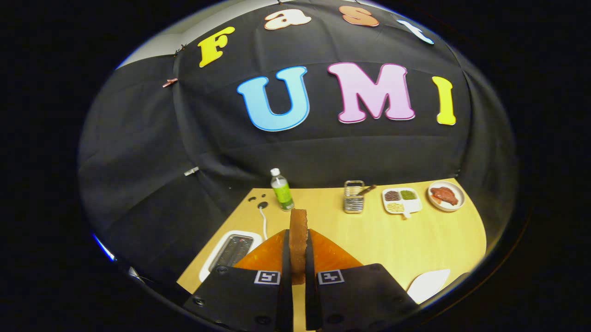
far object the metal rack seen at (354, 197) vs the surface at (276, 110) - the surface at (276, 110)
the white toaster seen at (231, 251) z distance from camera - 287 mm
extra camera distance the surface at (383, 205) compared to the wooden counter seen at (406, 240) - 173 mm
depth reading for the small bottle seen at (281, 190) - 584 mm
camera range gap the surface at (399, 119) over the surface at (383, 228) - 86 mm
